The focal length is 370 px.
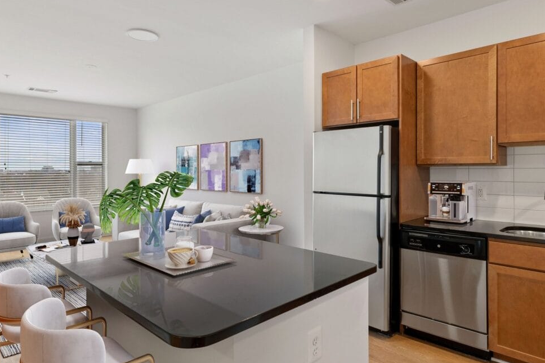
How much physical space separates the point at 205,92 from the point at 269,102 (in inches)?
63.1

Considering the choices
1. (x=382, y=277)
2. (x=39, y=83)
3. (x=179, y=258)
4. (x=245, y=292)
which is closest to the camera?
(x=245, y=292)

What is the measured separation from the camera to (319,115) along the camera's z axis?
3489 millimetres

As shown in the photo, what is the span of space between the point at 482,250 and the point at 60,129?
23.5 feet

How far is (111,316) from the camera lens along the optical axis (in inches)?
73.8

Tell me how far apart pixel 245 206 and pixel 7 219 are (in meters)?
3.66

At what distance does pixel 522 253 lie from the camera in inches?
94.4

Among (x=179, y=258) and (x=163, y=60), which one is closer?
(x=179, y=258)

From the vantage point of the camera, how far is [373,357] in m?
2.71

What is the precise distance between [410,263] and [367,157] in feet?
2.92

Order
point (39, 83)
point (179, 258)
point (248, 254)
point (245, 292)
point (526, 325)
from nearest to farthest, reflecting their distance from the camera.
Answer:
point (245, 292), point (179, 258), point (248, 254), point (526, 325), point (39, 83)

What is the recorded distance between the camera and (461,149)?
290 cm

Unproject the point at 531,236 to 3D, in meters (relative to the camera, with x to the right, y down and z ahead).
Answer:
(1.80, 0.38, 2.58)

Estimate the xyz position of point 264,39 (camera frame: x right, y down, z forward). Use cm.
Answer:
(-8, -146, 380)

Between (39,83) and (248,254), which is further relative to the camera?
(39,83)

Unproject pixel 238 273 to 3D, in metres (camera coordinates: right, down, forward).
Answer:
(-0.15, 0.40, 1.64)

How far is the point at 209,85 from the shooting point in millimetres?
5894

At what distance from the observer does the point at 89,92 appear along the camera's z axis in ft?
20.6

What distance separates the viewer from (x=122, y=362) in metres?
1.39

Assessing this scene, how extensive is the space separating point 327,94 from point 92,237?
373 cm

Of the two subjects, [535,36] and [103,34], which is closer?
[535,36]

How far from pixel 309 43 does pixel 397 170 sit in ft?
4.82

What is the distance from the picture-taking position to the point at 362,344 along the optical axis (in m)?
1.74
